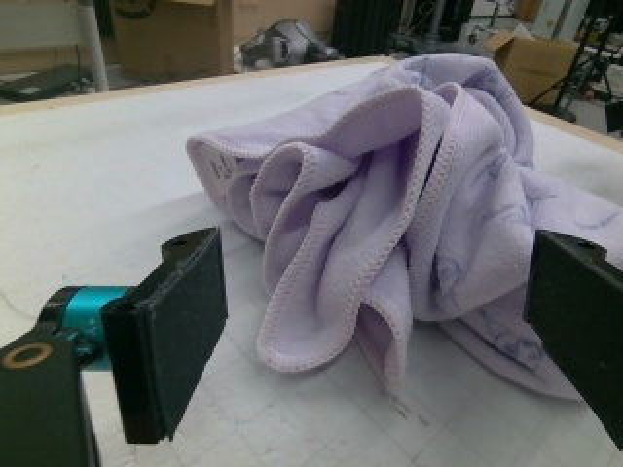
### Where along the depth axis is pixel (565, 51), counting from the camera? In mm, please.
2396 millimeters

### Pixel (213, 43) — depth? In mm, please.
2112 millimeters

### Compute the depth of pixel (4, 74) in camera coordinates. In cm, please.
201 centimeters

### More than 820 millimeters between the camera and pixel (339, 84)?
No

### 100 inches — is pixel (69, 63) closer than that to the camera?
Yes

